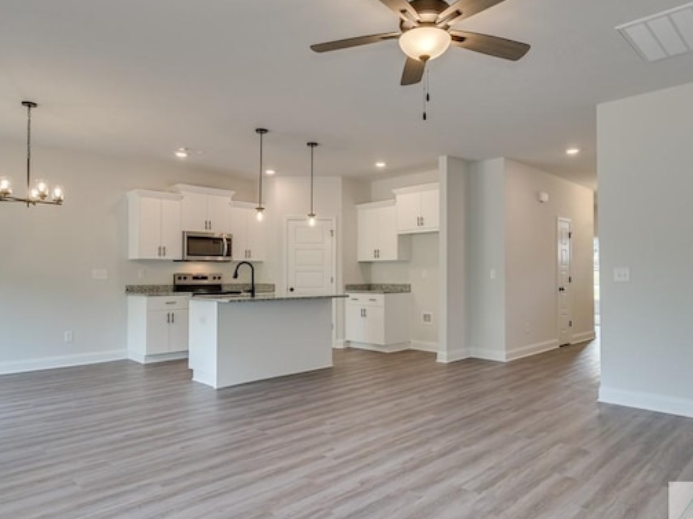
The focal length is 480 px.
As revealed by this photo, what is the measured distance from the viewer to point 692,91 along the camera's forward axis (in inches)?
150

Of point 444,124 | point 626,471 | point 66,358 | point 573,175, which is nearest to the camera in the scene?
point 626,471

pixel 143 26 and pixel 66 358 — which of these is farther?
pixel 66 358

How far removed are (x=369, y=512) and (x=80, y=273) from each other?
5350 mm

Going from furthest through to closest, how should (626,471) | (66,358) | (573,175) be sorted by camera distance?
(573,175)
(66,358)
(626,471)

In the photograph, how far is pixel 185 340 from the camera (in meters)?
6.65

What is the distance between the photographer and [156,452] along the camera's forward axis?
327cm

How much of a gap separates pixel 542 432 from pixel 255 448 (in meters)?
2.04

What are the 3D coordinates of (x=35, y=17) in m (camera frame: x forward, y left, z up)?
(2.95, 1.85, 1.45)

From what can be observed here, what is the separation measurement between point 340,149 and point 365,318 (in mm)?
2631

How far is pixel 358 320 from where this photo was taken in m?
7.43

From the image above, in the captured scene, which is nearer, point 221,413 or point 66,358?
point 221,413

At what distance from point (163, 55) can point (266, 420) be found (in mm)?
2820

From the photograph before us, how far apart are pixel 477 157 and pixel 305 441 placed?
4.45 m

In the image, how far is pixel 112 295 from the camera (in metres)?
6.58

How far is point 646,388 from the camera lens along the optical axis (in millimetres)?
4064

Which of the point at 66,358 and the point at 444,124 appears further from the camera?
the point at 66,358

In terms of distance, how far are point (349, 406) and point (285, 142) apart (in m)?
3.15

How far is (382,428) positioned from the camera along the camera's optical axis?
3658 mm

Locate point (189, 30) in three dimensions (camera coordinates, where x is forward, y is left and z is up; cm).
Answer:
(308, 99, 145)

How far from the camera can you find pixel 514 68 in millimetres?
3542

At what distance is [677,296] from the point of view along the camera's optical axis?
390 centimetres

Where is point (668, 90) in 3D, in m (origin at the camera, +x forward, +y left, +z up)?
(3.91, -2.71, 1.42)
